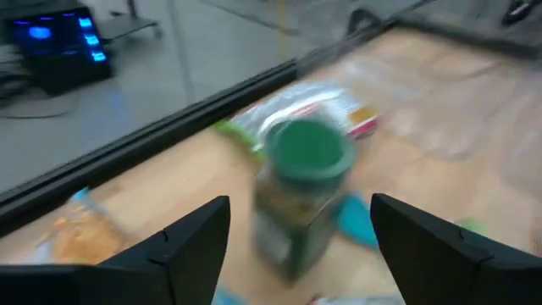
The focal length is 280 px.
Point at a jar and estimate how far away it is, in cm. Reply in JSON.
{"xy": [300, 191], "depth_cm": 12.5}
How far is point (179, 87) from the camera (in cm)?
194.9
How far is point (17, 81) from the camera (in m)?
1.815
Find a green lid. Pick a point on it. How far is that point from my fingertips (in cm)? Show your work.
Where the fingertips would meet: at (298, 203), depth ≈ 11.0 cm
Green lid: at (309, 151), depth ≈ 13.0 cm
Ahead = object depth − fingertip depth = 13.0 − 11.0 = 2.0 cm
Right of the fingertips ≈ 0.7 cm
Down from the fingertips ≈ -2.1 cm
Straight-line distance = √(ahead² + right² + down²) = √(2.0² + 0.7² + (-2.1)²) = 3.0 cm
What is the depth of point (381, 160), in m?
0.280
